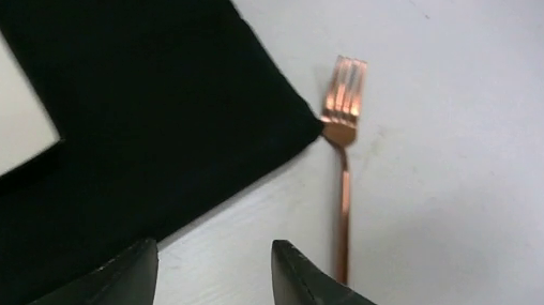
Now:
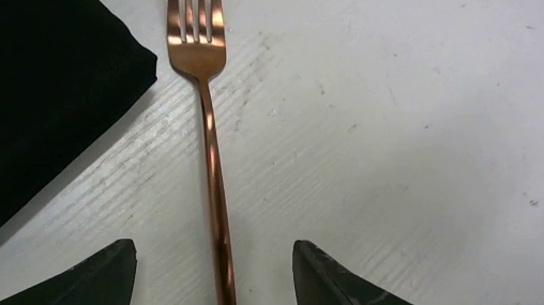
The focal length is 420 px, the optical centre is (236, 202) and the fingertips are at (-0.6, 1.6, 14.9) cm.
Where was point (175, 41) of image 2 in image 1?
[325, 119]
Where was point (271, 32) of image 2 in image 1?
[385, 126]
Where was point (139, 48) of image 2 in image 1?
[310, 118]
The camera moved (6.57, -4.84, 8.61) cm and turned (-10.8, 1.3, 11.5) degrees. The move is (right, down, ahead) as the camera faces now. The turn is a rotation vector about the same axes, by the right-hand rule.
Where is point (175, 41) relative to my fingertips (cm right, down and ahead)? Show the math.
Same point in image 1: (325, 119)
Lens distortion: small
Corrected for the turn = (325, 119) rotated by (10.8, -1.3, -11.5) degrees = (293, 17)
Parallax in x = 293 - 175 = 118 px
Pixels from centre = 293 - 236 = 57 px
Depth = (focal length · move right - pixels from centre · move ahead) / parallax = (420 · 6.57 - 57 · 8.61) / 118 = (2759.4 - 490.77) / 118 = 2268.63 / 118 = 19.2 cm
Right of the camera = (x - centre x) · depth / focal length = (175 - 236) · 19.2 / 420 = -2.8 cm
Down from the camera = (y - centre y) · depth / focal length = (41 - 202) · 19.2 / 420 = -7.4 cm
Offset = (right, down, depth) - fingertips = (-2.8, -7.4, 19.2) - (-0.6, 1.6, 14.9) = (-2.2, -9.0, 4.3) cm
Between the fingers? no
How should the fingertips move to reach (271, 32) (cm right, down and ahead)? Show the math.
Same point in image 1: (385, 126)
Lens distortion: small
Corrected for the turn = (385, 126) rotated by (10.8, -1.3, -11.5) degrees = (356, 12)
Parallax in x = 356 - 271 = 85 px
Pixels from centre = 356 - 236 = 120 px
Depth = (focal length · move right - pixels from centre · move ahead) / parallax = (420 · 6.57 - 120 · 8.61) / 85 = (2759.4 - 1033.2) / 85 = 1726.2 / 85 = 20.3 cm
Right of the camera = (x - centre x) · depth / focal length = (271 - 236) · 20.3 / 420 = 1.7 cm
Down from the camera = (y - centre y) · depth / focal length = (32 - 202) · 20.3 / 420 = -8.2 cm
Offset = (right, down, depth) - fingertips = (1.7, -8.2, 20.3) - (-0.6, 1.6, 14.9) = (2.3, -9.8, 5.4) cm
Between the fingers? no
